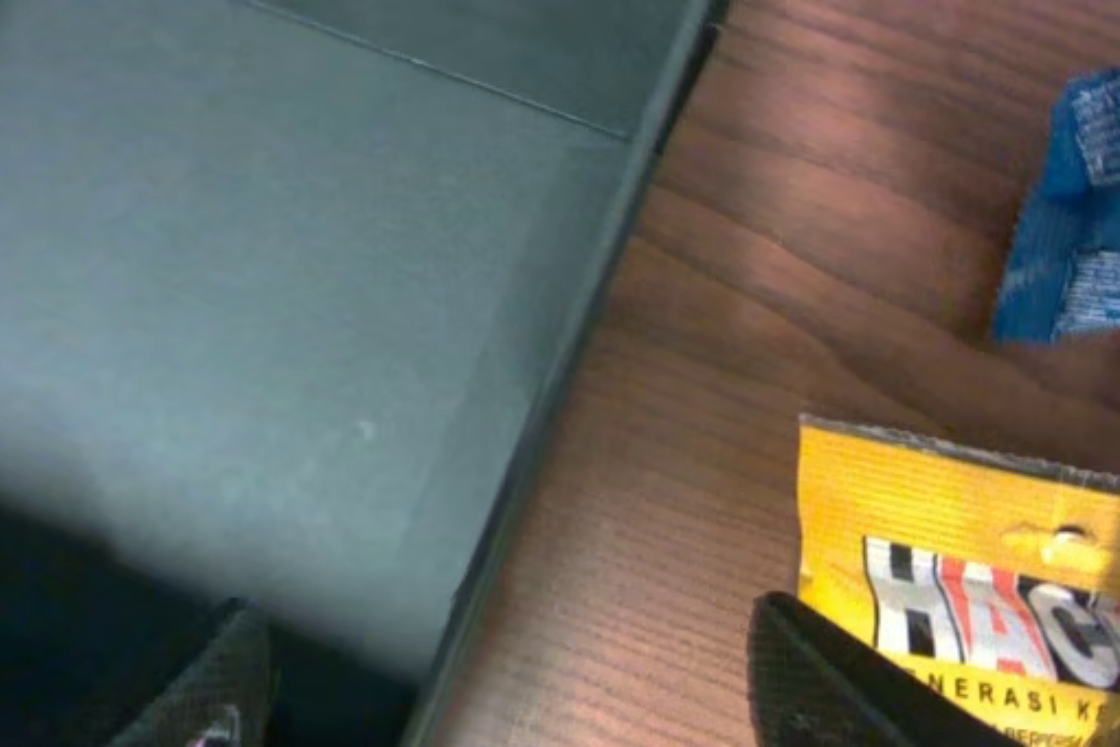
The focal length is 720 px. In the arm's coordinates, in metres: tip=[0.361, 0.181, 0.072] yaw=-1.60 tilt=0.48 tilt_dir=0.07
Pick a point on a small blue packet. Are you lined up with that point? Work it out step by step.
Small blue packet: pixel (1107, 271)
Going straight down, the gripper lands at: (517, 548)
Error right in the picture ≈ 0.125 m
Error up in the picture ≈ 0.064 m
Picture right, in the arm's axes = (cos(yaw), sin(yaw)) = (cos(-1.60), sin(-1.60)) = (-0.029, -1.000)
Picture up, in the arm's axes = (-sin(yaw), cos(yaw)) = (1.000, -0.029)
Move = error right × picture right + error up × picture up = 0.125 × (-0.029, -1.000) + 0.064 × (1.000, -0.029) = (0.060, -0.127) m
Goal = tip + move = (0.361, 0.181) + (0.060, -0.127) = (0.421, 0.054) m
Length of the move = √(0.060² + (-0.127)²) = 0.140 m
Lined up (within 0.02 m)? 0.140 ≥ 0.02, so no
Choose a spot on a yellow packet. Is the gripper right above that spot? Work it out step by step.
Yellow packet: pixel (1000, 563)
Going straight down, the gripper lands at: (517, 548)
Error right in the picture ≈ 0.099 m
Error up in the picture ≈ 0.003 m
Picture right, in the arm's axes = (cos(yaw), sin(yaw)) = (cos(-1.60), sin(-1.60)) = (-0.029, -1.000)
Picture up, in the arm's axes = (-sin(yaw), cos(yaw)) = (1.000, -0.029)
Move = error right × picture right + error up × picture up = 0.099 × (-0.029, -1.000) + 0.003 × (1.000, -0.029) = (0.000, -0.099) m
Goal = tip + move = (0.361, 0.181) + (0.000, -0.099) = (0.361, 0.082) m
Length of the move = √(0.000² + (-0.099)²) = 0.099 m
Lined up (within 0.02 m)? 0.099 ≥ 0.02, so no
